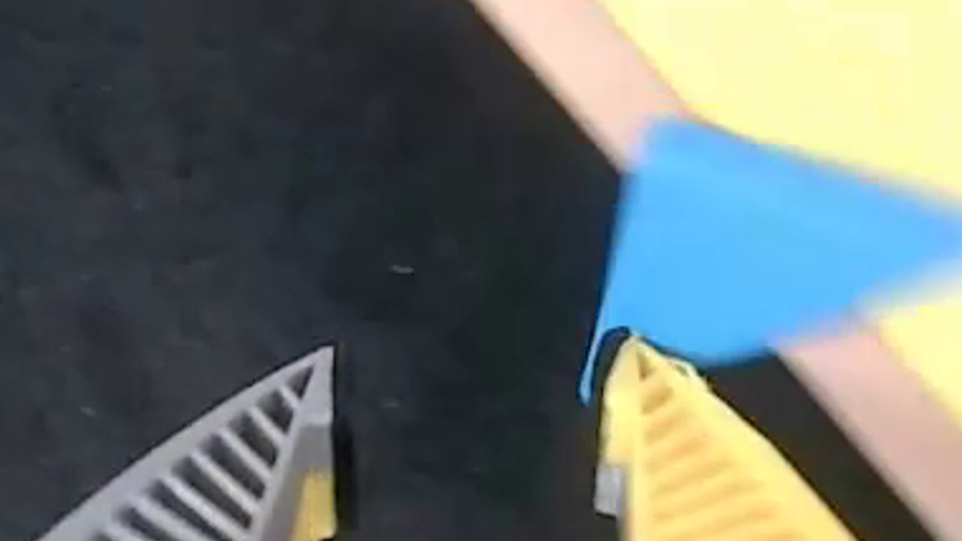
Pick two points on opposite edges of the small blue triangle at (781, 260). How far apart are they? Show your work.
True size ≈ 2.3 cm
Endpoints: (754, 143), (801, 340)
Apparent size = √((801 - 754)² + (340 - 143)²) = 203 px
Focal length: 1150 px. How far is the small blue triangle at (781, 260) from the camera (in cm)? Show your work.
Distance from the camera = focal length × true size / apparent size = 1150 × 2.3 / 203 = 13.0 cm
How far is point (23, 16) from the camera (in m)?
0.131
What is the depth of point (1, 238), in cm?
13.6
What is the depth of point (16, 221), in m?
0.136
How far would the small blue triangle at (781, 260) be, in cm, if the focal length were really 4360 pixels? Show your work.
Distance from the camera = focal length × true size / apparent size = 4360 × 2.3 / 203 = 49.4 cm
